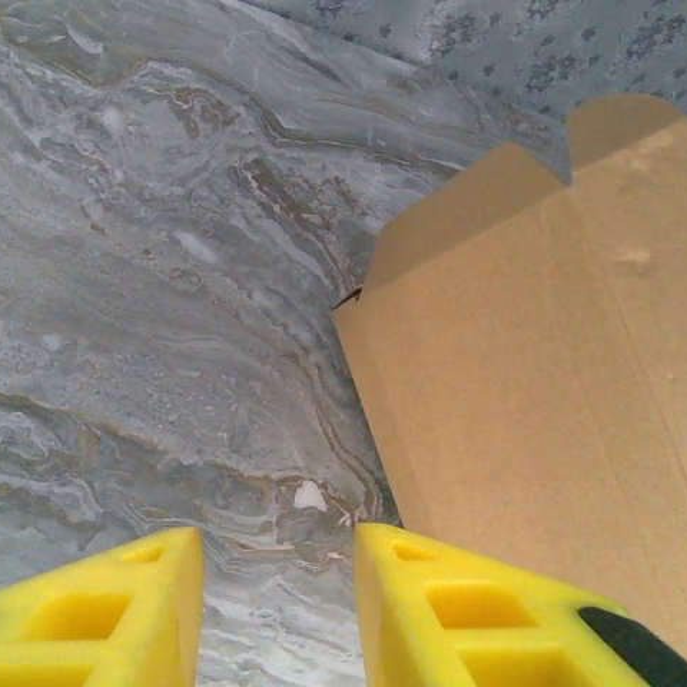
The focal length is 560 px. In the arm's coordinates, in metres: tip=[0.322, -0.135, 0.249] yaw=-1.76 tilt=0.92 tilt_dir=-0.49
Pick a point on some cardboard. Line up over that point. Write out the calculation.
Cardboard: at (528, 329)
Spot straight below the gripper: (114, 581)
Gap right in the image ≈ 0.144 m
Gap up in the image ≈ 0.097 m
Image right, in the arm's axes = (cos(yaw), sin(yaw)) = (cos(-1.76), sin(-1.76)) = (-0.188, -0.982)
Image up, in the arm's axes = (-sin(yaw), cos(yaw)) = (0.982, -0.188)
Move = gap right × image right + gap up × image up = 0.144 × (-0.188, -0.982) + 0.097 × (0.982, -0.188) = (0.068, -0.160) m
Goal = tip + move = (0.322, -0.135) + (0.068, -0.160) = (0.390, -0.295) m
Distance to move = √(0.068² + (-0.160)²) = 0.174 m
Lined up already (within 0.02 m)? 0.174 ≥ 0.02, so no
